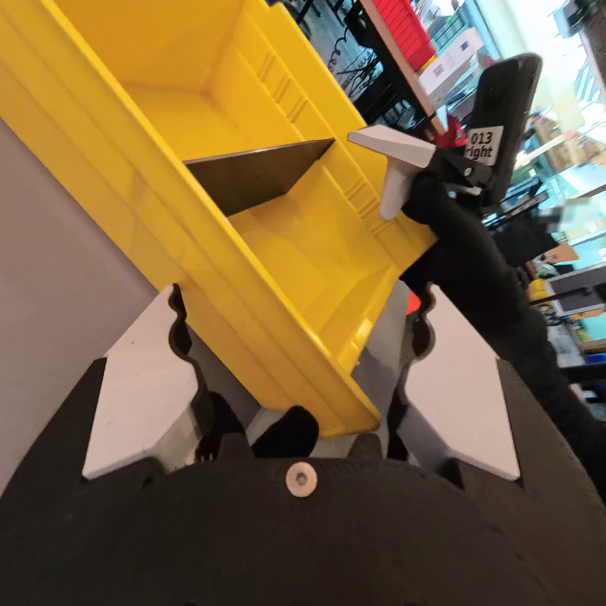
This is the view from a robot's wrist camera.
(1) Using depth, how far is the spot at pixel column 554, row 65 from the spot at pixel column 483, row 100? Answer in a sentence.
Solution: A string stretched from the spot at pixel column 554, row 65 to the spot at pixel column 483, row 100 would measure 726.0 cm.
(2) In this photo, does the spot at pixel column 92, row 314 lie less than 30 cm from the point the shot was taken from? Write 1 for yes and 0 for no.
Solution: 1
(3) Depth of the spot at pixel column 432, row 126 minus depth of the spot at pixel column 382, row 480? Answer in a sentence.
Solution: The depth offset of the spot at pixel column 432, row 126 relative to the spot at pixel column 382, row 480 is 121.5 cm.
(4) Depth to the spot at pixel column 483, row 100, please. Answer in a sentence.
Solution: Measured from the camera, the spot at pixel column 483, row 100 is 22.8 cm away.
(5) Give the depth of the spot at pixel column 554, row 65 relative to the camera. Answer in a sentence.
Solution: From the viewpoint of this photo, the spot at pixel column 554, row 65 is 449.4 cm away.
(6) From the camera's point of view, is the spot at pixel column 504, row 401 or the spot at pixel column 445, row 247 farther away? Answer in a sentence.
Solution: Ranking the spot at pixel column 445, row 247 and the spot at pixel column 504, row 401 by depth, the farther comes out as the spot at pixel column 445, row 247.
